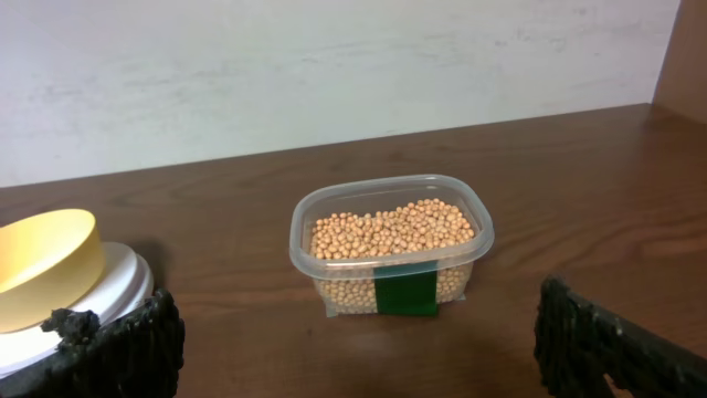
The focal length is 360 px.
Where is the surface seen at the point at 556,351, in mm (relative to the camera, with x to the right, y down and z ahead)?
(50, 38, 87)

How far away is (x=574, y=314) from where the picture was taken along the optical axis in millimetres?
79

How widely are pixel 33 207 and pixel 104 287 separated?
36.7 cm

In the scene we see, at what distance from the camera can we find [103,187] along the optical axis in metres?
0.58

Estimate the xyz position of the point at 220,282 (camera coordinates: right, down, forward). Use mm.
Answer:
(-129, 85, 355)

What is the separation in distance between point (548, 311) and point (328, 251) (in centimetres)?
21.1

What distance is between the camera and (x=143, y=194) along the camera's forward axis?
0.54 metres

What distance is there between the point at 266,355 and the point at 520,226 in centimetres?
27.8

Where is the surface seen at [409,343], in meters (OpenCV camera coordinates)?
(0.045, 0.111, 0.271)

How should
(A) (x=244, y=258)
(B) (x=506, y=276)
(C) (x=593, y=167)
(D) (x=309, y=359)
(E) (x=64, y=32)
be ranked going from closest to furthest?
(D) (x=309, y=359), (B) (x=506, y=276), (A) (x=244, y=258), (C) (x=593, y=167), (E) (x=64, y=32)

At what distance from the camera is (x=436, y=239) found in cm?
28.4

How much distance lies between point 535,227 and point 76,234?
0.45m

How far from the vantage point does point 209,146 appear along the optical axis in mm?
604

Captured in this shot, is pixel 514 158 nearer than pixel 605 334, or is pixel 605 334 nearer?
pixel 605 334

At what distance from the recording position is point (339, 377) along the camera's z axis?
254 millimetres

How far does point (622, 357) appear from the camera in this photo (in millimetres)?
65

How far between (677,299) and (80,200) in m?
0.73

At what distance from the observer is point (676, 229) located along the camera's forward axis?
342 millimetres

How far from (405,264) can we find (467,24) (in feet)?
1.46

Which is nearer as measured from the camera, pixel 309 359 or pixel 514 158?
pixel 309 359

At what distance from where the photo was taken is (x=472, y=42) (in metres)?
0.55

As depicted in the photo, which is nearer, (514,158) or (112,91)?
(514,158)

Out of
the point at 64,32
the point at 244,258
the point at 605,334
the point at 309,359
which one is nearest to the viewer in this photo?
the point at 605,334
